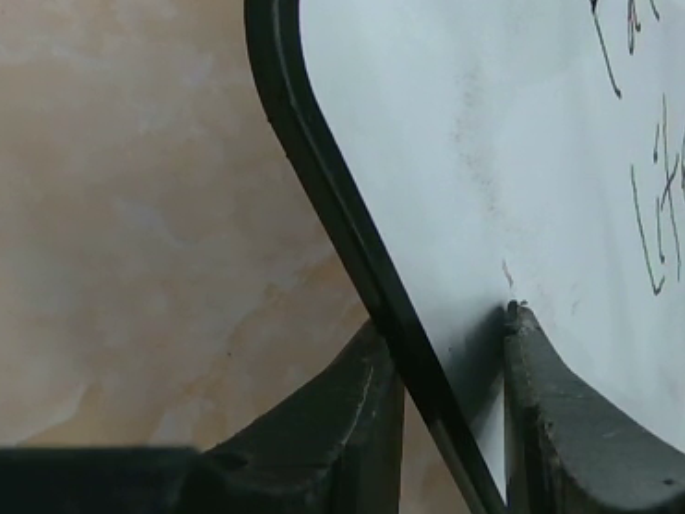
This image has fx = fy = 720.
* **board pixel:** (456,122)
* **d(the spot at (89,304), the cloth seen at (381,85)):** not visible
